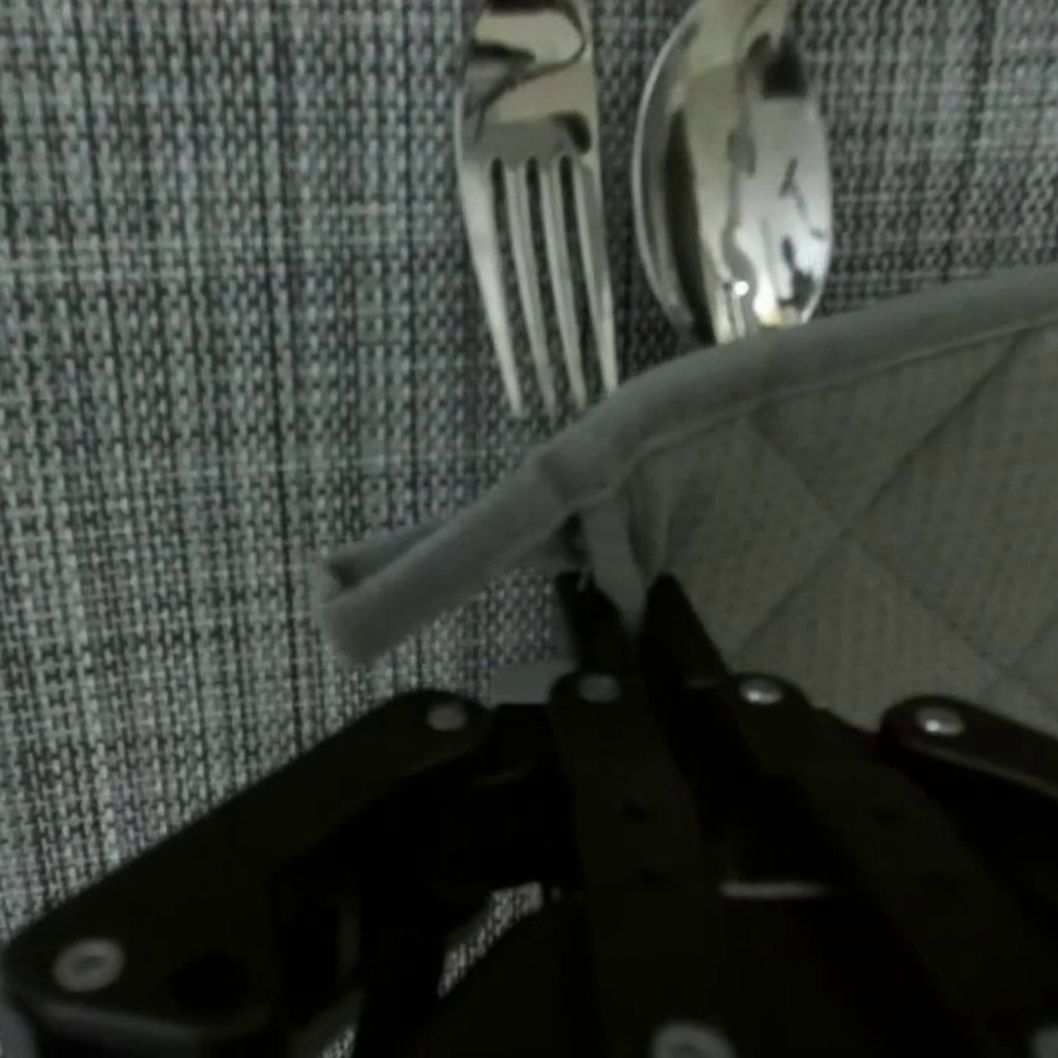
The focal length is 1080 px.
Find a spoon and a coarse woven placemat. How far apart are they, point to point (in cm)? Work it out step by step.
Spoon: at (736, 175), depth ≈ 16.3 cm
Coarse woven placemat: at (27, 381), depth ≈ 15.5 cm
Difference in the image plane ≈ 10.9 cm
Depth difference = 16.3 - 15.5 = 0.8 cm
Distance = sqrt(difference in the image plane^2 + depth difference^2) = sqrt(10.9^2 + 0.8^2) = 10.9 cm
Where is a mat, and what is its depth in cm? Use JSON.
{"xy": [1029, 531], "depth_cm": 20.1}
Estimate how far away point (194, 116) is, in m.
0.149
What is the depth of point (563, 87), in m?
0.155
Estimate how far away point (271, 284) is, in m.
0.158
